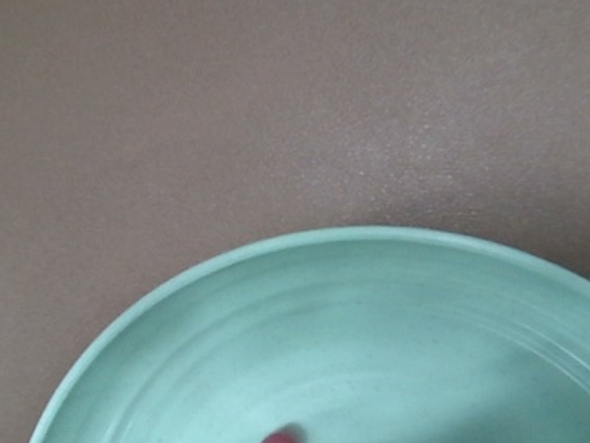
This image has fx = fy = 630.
dist the surface at (437, 379) to the surface at (526, 37) (centimetres): 9.0
est. distance the surface at (333, 361) to the surface at (322, 338) (centimetres): 0.7
the surface at (526, 37) depth (centimetres): 16.4
camera distance the surface at (322, 338) minus the surface at (539, 265) (centimetres): 2.3
the surface at (185, 343) camera distance (centimetres): 16.3
distance from camera to the surface at (333, 361) (centimetres): 16.2
distance camera to the surface at (219, 76) (centimetres): 17.9
